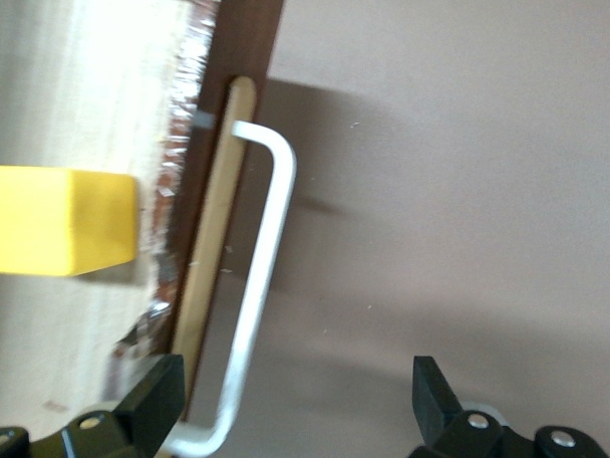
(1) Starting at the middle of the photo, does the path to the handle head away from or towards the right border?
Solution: Away from
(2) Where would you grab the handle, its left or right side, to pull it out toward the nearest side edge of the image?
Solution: Left
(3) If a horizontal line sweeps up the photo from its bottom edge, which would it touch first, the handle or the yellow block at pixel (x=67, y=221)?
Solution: The handle
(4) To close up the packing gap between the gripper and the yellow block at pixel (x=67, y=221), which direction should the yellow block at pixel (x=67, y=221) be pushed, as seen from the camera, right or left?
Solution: Right
